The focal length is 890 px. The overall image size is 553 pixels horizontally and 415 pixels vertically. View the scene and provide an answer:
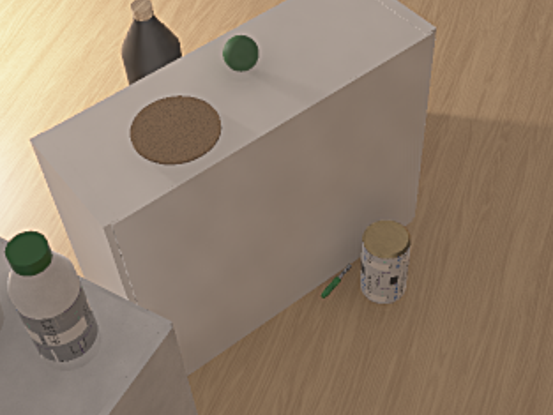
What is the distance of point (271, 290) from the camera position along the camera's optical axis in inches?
48.49

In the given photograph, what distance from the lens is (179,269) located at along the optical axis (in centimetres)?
105.6

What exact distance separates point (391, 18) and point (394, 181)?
25.1 cm

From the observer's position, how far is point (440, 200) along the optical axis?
140.2cm

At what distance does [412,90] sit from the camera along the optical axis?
3.740 feet

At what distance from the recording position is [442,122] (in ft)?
4.940

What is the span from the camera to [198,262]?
1.073 meters

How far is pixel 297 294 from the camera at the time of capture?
50.73 inches

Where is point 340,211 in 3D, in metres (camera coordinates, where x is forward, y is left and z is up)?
(1.215, -0.087, -0.005)

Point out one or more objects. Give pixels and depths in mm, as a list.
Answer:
- ball [241, 53]: 1029 mm

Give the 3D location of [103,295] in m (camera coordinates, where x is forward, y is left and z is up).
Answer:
(0.743, 0.145, -0.074)

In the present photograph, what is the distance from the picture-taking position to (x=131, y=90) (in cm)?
105.2
